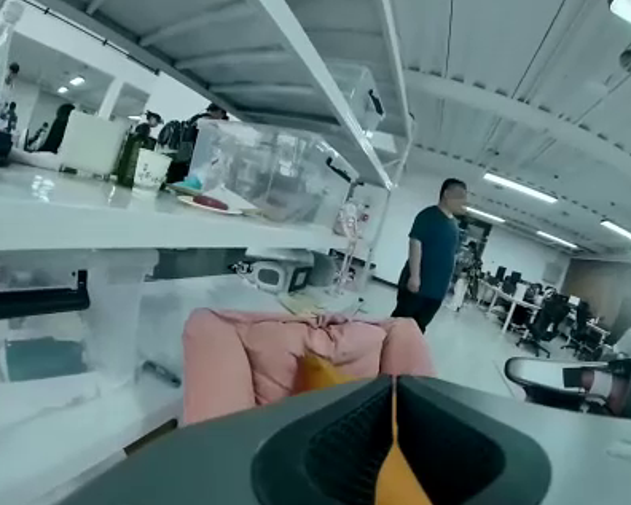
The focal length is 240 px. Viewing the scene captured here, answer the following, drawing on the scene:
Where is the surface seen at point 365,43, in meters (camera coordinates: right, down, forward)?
(0.152, -0.904, 0.850)

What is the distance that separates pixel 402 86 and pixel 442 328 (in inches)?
127.28

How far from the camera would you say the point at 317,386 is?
44.5 centimetres

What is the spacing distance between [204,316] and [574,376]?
0.552 meters

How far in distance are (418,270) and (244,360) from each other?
1575mm

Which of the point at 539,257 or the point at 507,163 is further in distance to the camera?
the point at 539,257

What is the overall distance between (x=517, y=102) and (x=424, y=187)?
2.786 m

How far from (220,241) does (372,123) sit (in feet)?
3.488

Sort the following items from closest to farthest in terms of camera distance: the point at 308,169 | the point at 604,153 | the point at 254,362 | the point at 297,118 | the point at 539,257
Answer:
1. the point at 254,362
2. the point at 308,169
3. the point at 297,118
4. the point at 604,153
5. the point at 539,257

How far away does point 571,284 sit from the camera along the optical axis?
10.497 feet

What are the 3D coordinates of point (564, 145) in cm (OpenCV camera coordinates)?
(278.2, -135.7, 170.2)

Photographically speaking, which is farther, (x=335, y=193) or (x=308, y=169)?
(x=335, y=193)

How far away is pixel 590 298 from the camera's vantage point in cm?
268.5

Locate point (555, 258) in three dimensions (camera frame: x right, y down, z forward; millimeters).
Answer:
(4765, 83, 3291)

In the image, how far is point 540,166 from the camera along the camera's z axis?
93.10 inches

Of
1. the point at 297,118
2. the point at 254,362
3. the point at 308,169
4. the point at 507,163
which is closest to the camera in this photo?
the point at 254,362

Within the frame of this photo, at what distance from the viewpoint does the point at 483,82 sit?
1.724 m

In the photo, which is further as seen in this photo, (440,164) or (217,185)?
(440,164)

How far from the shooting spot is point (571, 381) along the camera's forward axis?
11.9 cm

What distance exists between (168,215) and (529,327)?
4.840 m

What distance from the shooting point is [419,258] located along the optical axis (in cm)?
173.6

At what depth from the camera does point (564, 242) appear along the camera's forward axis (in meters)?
3.108

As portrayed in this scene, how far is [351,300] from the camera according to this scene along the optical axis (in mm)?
1582
